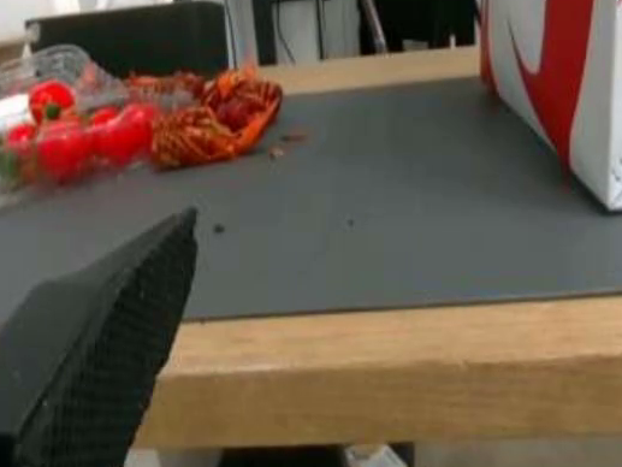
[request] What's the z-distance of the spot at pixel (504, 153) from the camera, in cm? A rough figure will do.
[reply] about 33 centimetres
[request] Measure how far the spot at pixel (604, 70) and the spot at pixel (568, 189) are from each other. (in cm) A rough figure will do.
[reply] about 5 centimetres
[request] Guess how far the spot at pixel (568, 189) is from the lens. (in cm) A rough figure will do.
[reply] about 27 centimetres
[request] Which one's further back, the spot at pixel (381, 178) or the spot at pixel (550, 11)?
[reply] the spot at pixel (381, 178)
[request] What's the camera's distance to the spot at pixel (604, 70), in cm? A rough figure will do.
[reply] about 23 centimetres
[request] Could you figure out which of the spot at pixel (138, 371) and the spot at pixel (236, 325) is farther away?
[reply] the spot at pixel (236, 325)
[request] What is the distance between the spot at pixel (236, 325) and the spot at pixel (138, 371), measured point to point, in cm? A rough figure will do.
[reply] about 11 centimetres
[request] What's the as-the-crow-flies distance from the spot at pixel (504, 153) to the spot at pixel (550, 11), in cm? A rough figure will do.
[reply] about 7 centimetres
